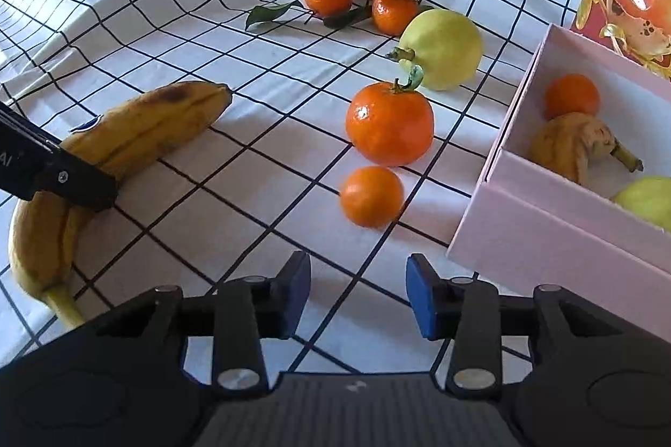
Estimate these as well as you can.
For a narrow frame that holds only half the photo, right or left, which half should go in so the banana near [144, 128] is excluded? right
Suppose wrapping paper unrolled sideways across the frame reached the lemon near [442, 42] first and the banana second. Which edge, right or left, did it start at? right
